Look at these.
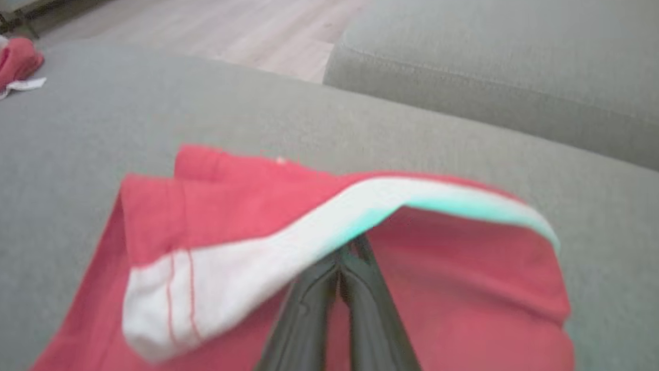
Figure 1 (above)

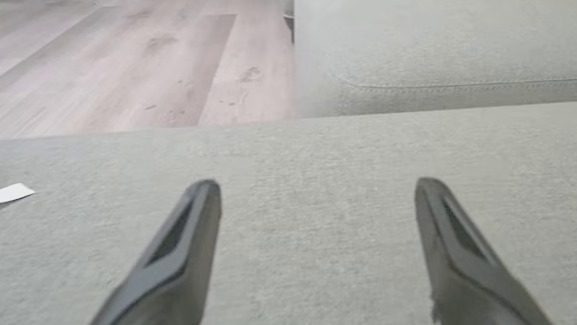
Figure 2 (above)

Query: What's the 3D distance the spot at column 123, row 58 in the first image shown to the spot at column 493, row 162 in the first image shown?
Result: Roughly 41.2 centimeters in a straight line.
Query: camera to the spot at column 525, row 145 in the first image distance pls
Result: That's 21.1 centimeters.
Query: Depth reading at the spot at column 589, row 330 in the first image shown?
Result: Roughly 12.3 centimeters from the viewpoint.
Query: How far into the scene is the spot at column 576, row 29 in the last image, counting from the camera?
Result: It's 63.7 centimeters away.
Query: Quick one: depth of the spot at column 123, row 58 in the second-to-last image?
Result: It's roughly 34.9 centimeters from the lens.
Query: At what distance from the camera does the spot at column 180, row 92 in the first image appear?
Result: Estimated at 28.2 centimeters.
